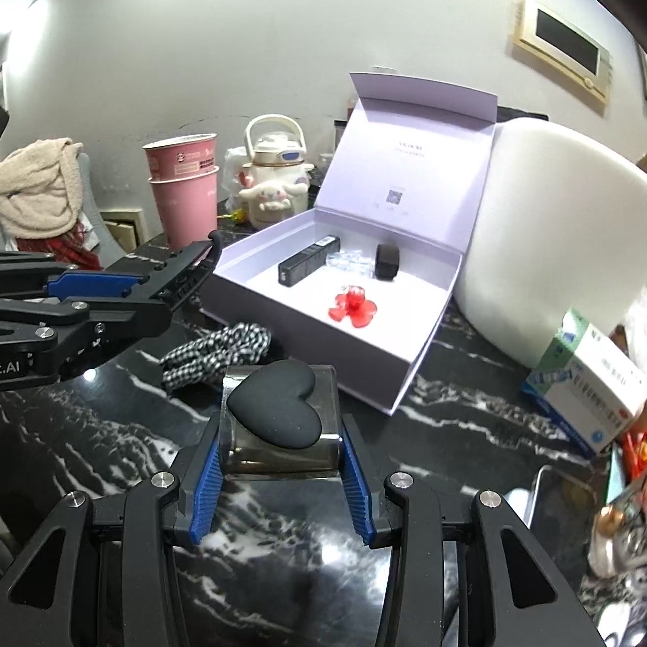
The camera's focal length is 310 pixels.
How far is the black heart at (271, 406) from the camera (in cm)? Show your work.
Real span ≈ 2.6 cm
Opposite edges: (231, 412), (307, 402)
Apparent span = √((307 − 231)² + (412 − 402)²) = 77 px
Depth = focal length × real span ÷ apparent span = 310 × 2.6 ÷ 77 = 10.5 cm
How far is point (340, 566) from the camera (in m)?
0.146
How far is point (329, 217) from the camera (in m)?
0.410
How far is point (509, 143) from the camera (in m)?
0.225
